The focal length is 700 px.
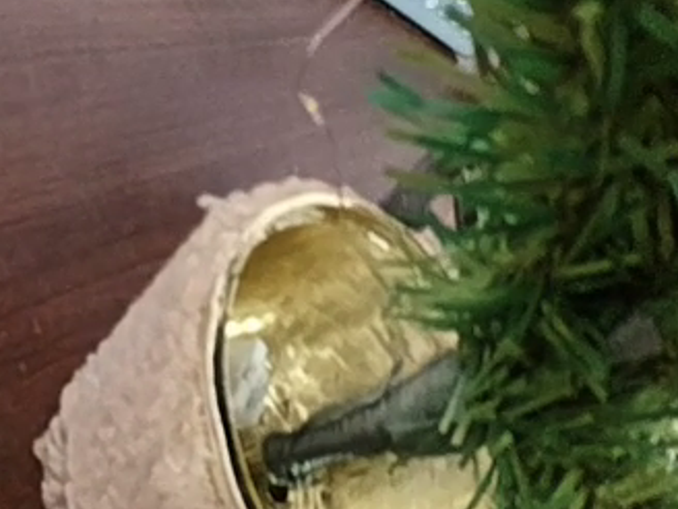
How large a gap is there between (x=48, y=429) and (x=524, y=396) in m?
0.106

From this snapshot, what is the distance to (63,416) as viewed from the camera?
145 mm

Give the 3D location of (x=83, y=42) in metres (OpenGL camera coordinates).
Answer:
(-0.082, 0.069, -0.208)

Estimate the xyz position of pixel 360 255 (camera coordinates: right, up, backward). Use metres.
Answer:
(0.005, 0.000, -0.161)

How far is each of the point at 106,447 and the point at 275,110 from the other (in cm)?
18.3

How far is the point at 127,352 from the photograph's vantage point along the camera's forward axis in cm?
12.2

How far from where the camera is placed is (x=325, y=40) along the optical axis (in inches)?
13.34

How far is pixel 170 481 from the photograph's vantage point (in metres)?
0.103

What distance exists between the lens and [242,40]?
0.280 meters

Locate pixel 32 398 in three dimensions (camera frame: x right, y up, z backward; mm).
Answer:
(-70, -34, -147)

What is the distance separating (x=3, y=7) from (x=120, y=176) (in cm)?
6.6

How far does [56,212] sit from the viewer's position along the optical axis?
0.572 ft

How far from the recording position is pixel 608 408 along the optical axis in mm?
95

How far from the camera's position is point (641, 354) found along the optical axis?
0.314 feet

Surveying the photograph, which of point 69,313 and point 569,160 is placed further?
point 69,313

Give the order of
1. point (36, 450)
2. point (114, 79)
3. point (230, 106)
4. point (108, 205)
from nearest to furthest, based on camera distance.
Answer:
point (36, 450)
point (108, 205)
point (114, 79)
point (230, 106)

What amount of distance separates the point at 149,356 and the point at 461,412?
0.170 ft

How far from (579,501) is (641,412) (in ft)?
0.051

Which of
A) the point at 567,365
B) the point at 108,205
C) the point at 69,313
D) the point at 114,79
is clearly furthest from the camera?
the point at 114,79

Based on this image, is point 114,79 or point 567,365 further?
point 114,79

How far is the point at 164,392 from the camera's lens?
0.106m

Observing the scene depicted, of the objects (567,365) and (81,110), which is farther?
(81,110)

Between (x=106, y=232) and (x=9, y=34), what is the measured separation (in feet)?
0.228
